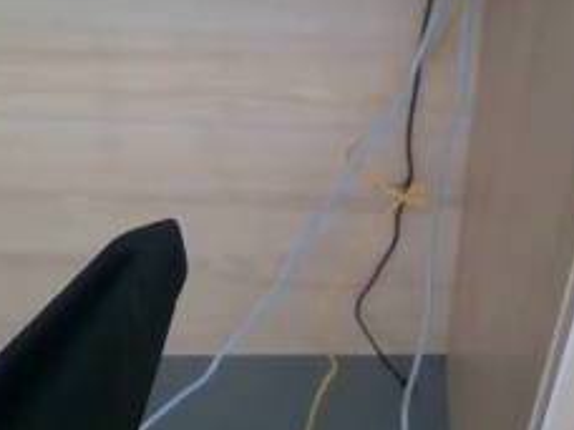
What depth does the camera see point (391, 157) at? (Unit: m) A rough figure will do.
0.98 m
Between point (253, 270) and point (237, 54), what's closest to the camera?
point (237, 54)
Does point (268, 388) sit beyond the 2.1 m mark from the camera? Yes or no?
no
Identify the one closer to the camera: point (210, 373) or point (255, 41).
point (255, 41)
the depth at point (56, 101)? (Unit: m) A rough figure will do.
0.98 m
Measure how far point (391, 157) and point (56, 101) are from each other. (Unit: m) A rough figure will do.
0.36 m
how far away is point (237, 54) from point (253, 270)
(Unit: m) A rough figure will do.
0.31 m
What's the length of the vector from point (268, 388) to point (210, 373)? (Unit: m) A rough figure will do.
0.09 m
